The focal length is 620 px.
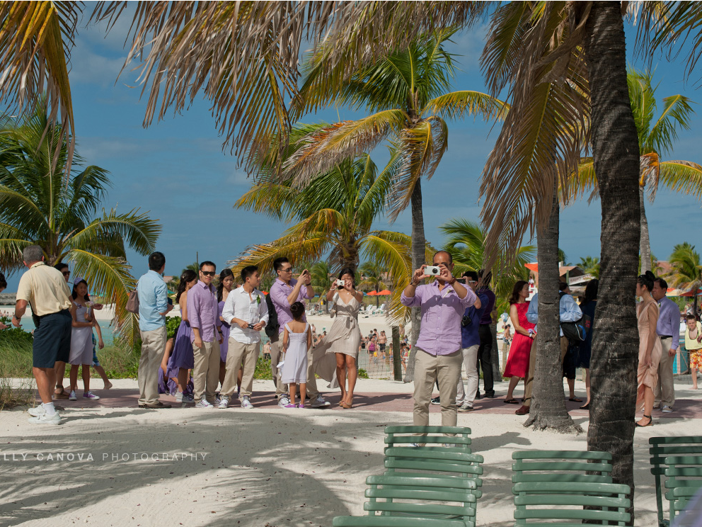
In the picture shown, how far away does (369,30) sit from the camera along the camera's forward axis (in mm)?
5893

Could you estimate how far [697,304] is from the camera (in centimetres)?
6279

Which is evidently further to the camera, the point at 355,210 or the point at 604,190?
the point at 355,210

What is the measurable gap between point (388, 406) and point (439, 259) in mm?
3961

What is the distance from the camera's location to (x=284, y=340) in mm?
8939

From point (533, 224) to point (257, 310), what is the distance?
4.19 meters

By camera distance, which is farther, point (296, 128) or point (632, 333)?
point (296, 128)

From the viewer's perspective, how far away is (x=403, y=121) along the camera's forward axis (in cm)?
1346

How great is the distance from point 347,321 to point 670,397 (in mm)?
4743

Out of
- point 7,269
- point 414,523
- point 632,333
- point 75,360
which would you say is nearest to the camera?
point 414,523

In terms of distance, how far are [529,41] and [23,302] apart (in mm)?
6309

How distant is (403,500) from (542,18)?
14.4ft

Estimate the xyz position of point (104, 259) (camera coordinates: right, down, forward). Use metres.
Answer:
(-5.67, -0.09, 14.08)

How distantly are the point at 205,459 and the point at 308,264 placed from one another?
10.4m

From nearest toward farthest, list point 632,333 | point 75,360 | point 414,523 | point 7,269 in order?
1. point 414,523
2. point 632,333
3. point 75,360
4. point 7,269

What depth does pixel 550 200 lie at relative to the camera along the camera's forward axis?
6.60 metres

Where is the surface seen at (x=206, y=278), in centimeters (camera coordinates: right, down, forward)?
(-206, 22, 879)

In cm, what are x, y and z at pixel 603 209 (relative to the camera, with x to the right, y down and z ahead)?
(176, -38, 436)

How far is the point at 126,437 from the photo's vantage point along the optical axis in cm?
681

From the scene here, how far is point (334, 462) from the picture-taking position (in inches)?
242

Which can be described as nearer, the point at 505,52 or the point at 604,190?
the point at 604,190

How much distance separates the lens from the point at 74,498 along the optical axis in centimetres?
486

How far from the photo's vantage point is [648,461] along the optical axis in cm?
629
